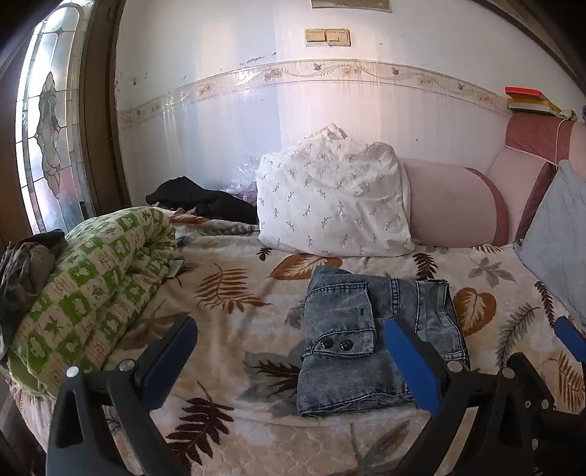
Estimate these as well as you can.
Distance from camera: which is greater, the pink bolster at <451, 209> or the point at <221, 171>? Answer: point at <221, 171>
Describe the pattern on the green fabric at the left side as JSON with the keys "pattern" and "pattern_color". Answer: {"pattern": "leafy print", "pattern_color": "green"}
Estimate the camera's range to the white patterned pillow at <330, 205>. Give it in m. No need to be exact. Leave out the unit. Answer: 0.47
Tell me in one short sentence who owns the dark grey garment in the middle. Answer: I can't tell from the photo who owns it.
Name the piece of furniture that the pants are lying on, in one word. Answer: Bed
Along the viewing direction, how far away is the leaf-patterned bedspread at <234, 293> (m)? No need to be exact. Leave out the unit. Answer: 0.40
